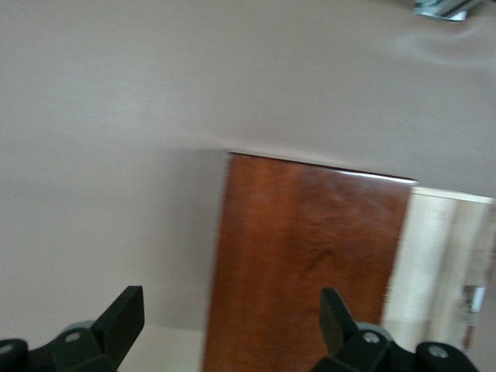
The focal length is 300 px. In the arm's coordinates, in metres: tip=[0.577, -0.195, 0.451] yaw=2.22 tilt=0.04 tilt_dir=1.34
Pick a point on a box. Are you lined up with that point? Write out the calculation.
Box: at (311, 278)
Going straight down, the gripper lands at: (238, 214)
Gap right in the image ≈ 0.100 m
Gap up in the image ≈ -0.096 m
Image right, in the arm's axes = (cos(yaw), sin(yaw)) = (cos(2.22), sin(2.22)) = (-0.605, 0.797)
Image up, in the arm's axes = (-sin(yaw), cos(yaw)) = (-0.797, -0.605)
Move = gap right × image right + gap up × image up = 0.100 × (-0.605, 0.797) + (-0.096) × (-0.797, -0.605) = (0.016, 0.138) m
New position = tip + move = (0.577, -0.195) + (0.016, 0.138) = (0.593, -0.057) m
Length of the move = √(0.016² + 0.138²) = 0.139 m
Lined up (within 0.02 m)? 0.139 ≥ 0.02, so no
